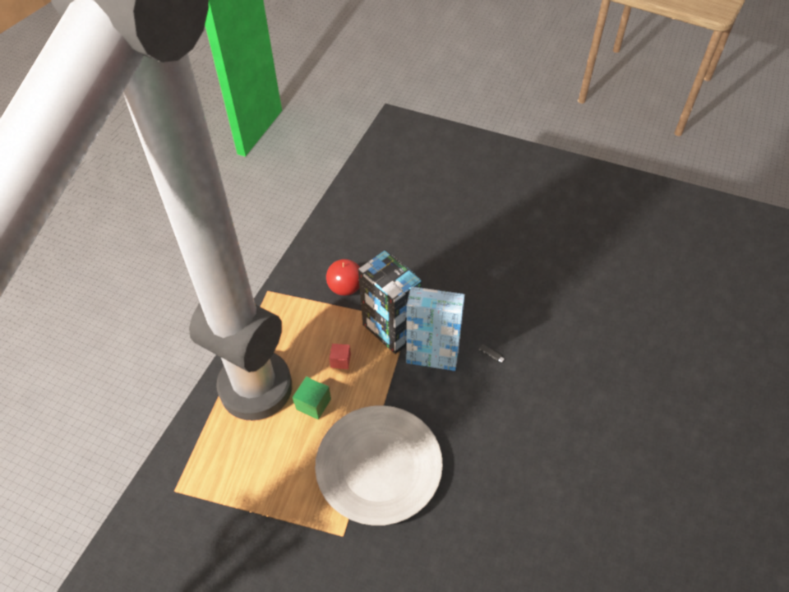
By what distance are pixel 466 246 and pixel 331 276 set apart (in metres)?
0.291

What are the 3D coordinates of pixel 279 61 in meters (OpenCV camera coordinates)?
(-0.477, -0.969, 2.937)

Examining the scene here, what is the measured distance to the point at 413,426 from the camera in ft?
3.849

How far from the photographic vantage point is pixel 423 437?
1.162m

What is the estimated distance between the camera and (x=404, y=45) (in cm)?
299.3

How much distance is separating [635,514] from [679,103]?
2.101 m

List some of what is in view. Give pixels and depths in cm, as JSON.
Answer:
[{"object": "box", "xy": [386, 298], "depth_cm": 116.4}]

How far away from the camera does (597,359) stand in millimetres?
1268

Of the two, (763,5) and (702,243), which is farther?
(763,5)

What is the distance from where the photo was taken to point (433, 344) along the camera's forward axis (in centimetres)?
120.4

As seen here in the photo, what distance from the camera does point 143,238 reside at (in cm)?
235.8

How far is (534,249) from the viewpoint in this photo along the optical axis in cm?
142.4

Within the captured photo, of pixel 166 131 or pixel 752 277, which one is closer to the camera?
pixel 166 131

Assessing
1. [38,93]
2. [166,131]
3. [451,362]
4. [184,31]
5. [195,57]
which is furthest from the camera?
[195,57]

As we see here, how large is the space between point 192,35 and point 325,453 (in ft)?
2.266

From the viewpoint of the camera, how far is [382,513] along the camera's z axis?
108.9 centimetres

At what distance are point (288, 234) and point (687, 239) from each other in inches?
52.23

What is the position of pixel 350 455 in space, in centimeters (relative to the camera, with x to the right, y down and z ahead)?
(-7.2, 25.9, 115.7)
